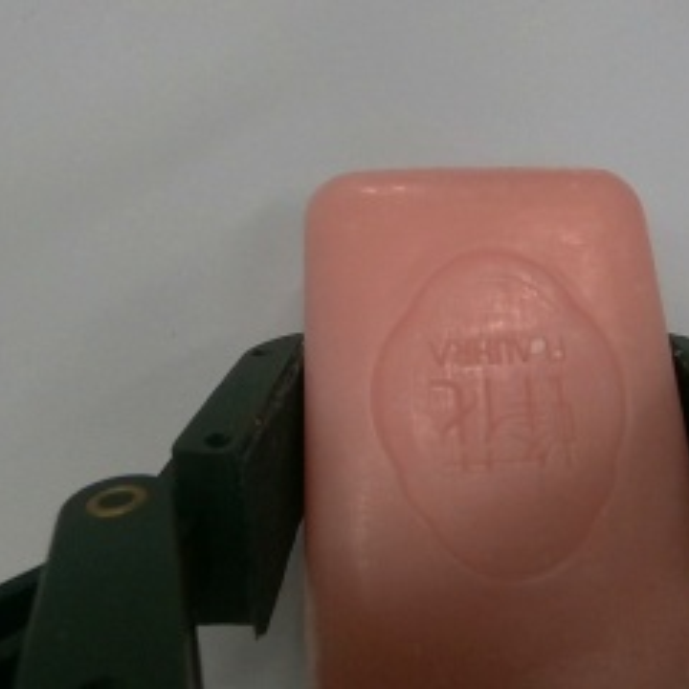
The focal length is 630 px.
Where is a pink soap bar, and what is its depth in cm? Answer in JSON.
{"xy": [509, 572], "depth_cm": 7.4}
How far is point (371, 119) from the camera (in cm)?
12.9
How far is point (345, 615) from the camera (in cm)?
7.3
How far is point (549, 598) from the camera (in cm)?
7.3
